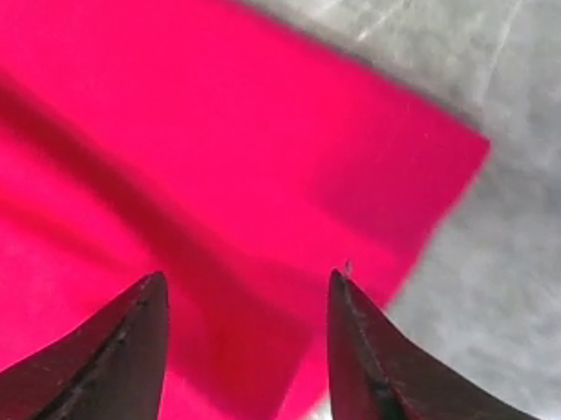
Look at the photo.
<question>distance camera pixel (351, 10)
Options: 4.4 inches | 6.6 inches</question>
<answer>6.6 inches</answer>
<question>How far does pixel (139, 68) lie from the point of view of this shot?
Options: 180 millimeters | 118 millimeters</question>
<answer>180 millimeters</answer>
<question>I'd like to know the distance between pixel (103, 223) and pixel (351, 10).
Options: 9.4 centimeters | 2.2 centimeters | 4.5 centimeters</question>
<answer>9.4 centimeters</answer>
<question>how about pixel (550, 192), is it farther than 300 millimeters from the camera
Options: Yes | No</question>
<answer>No</answer>
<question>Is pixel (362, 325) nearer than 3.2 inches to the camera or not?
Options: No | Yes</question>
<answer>No</answer>
